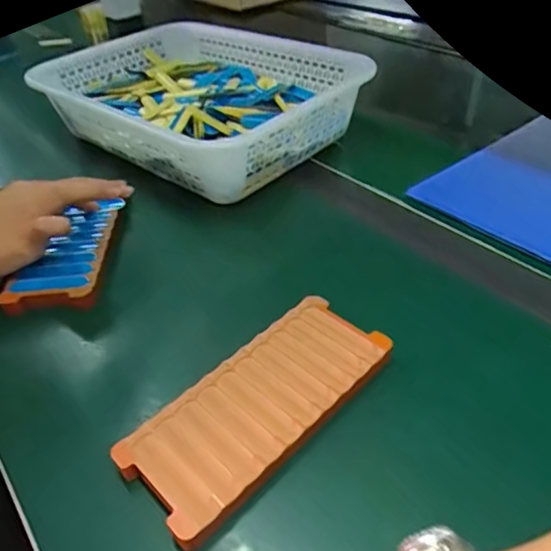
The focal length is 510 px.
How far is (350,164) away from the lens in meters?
1.602

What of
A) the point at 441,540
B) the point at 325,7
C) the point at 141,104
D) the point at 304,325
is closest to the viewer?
the point at 441,540

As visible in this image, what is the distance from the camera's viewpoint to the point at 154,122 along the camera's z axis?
0.621m

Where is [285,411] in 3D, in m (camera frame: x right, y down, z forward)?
(0.006, 0.082, 0.309)

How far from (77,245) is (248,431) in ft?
0.837

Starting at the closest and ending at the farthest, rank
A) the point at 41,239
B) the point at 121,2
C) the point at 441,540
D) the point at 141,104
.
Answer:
the point at 441,540
the point at 41,239
the point at 141,104
the point at 121,2

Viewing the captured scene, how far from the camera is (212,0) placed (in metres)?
1.200

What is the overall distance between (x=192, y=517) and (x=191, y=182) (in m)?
0.334

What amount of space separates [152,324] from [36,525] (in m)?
0.247

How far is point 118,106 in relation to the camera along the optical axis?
66.8cm

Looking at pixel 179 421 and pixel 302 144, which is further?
pixel 302 144

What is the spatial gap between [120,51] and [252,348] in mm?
570

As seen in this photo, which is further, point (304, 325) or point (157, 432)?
point (304, 325)

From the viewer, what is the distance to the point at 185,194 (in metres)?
0.537

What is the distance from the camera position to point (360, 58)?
57.2cm

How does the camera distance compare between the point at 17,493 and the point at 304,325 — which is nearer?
the point at 304,325

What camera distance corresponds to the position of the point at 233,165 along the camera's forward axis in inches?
18.74

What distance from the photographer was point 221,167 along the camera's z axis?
1.574 feet

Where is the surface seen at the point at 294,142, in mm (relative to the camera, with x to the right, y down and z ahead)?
(19, -137, 523)

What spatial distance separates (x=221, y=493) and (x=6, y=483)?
1.185ft

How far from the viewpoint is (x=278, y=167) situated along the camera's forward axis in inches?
20.86

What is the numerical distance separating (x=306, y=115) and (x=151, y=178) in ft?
0.588

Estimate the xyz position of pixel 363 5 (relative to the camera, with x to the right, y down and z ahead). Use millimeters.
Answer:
(256, -782, 1475)
